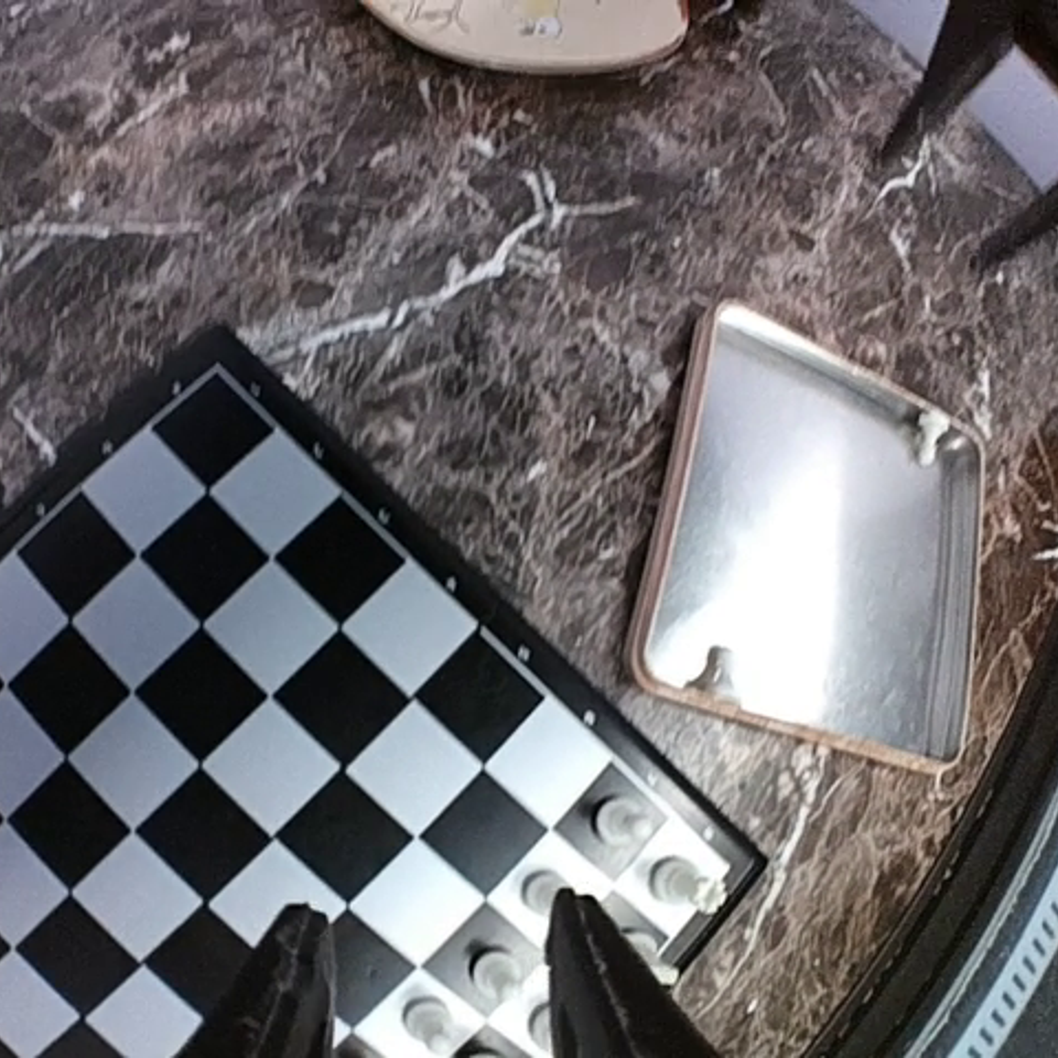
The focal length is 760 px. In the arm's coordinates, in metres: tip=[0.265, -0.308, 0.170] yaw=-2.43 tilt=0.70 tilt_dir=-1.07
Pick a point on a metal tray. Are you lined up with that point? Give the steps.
Metal tray: at (807, 594)
Where the gripper would land, going straight down: (363, 819)
Offset right in the picture: about 0.182 m
Offset up in the picture: about 0.074 m
Picture right, in the arm's axes = (cos(yaw), sin(yaw)) = (cos(-2.43), sin(-2.43)) = (-0.757, -0.653)
Picture up, in the arm's axes = (-sin(yaw), cos(yaw)) = (0.653, -0.757)
Move = offset right * picture right + offset up * picture up = 0.182 * (-0.757, -0.653) + 0.074 * (0.653, -0.757) = (-0.089, -0.175) m
Target = tip + move = (0.265, -0.308) + (-0.089, -0.175) = (0.176, -0.483) m
Distance to move = sqrt((-0.089)^2 + (-0.175)^2) = 0.196 m
Lined up (within 0.02 m)? 0.196 >= 0.02, so no
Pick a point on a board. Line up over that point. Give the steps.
Board: at (210, 693)
Where the gripper would land, going straight down: (363, 819)
Offset right in the picture: about -0.048 m
Offset up in the picture: about 0.040 m
Picture right, in the arm's axes = (cos(yaw), sin(yaw)) = (cos(-2.43), sin(-2.43)) = (-0.757, -0.653)
Picture up, in the arm's axes = (-sin(yaw), cos(yaw)) = (0.653, -0.757)
Move = offset right * picture right + offset up * picture up = -0.048 * (-0.757, -0.653) + 0.040 * (0.653, -0.757) = (0.062, 0.001) m
Target = tip + move = (0.265, -0.308) + (0.062, 0.001) = (0.327, -0.307) m
Distance to move = sqrt(0.062^2 + 0.001^2) = 0.062 m
Lined up before moving (within 0.02 m)? 0.062 >= 0.02, so no
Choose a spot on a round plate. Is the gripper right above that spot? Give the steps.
Round plate: at (499, 34)
Where the gripper would land, going straight down: (363, 819)
Offset right in the picture: about 0.064 m
Offset up in the picture: about 0.356 m
Picture right, in the arm's axes = (cos(yaw), sin(yaw)) = (cos(-2.43), sin(-2.43)) = (-0.757, -0.653)
Picture up, in the arm's axes = (-sin(yaw), cos(yaw)) = (0.653, -0.757)
Move = offset right * picture right + offset up * picture up = 0.064 * (-0.757, -0.653) + 0.356 * (0.653, -0.757) = (0.184, -0.311) m
Target = tip + move = (0.265, -0.308) + (0.184, -0.311) = (0.449, -0.619) m
Distance to move = sqrt(0.184^2 + (-0.311)^2) = 0.361 m
Lined up (within 0.02 m)? 0.361 >= 0.02, so no
